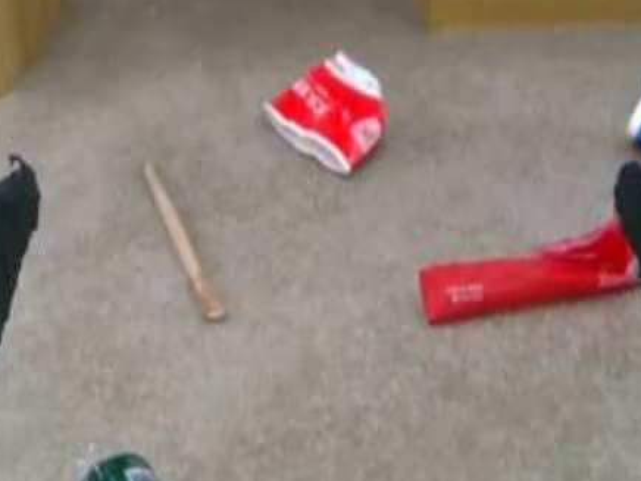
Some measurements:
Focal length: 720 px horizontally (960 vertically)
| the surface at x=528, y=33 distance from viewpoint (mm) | 1137 |
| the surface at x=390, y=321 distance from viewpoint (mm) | 647 |
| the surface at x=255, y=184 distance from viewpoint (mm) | 811 |
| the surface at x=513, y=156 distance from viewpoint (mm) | 854 |
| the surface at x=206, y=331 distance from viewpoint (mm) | 636 |
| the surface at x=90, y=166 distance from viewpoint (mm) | 838 |
